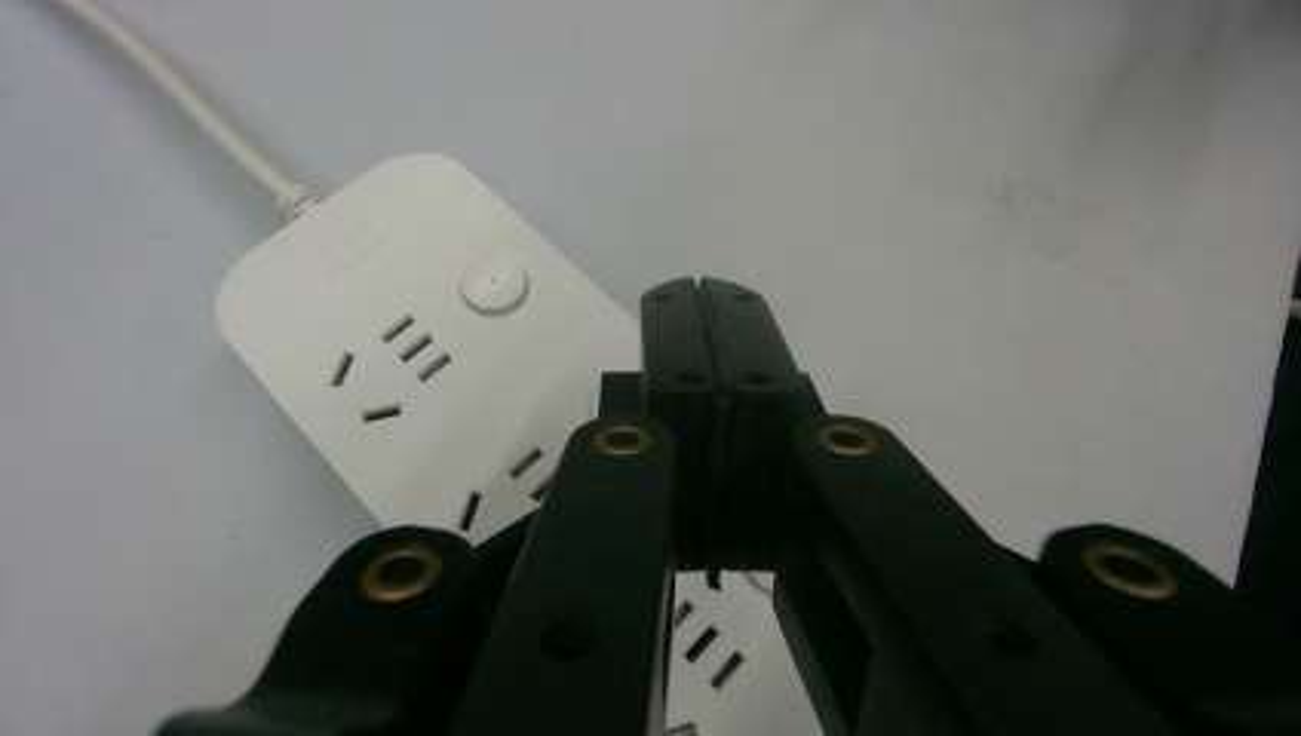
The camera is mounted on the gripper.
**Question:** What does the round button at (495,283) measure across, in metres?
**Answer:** 0.014m

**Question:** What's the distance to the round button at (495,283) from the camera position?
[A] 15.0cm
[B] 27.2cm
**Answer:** A

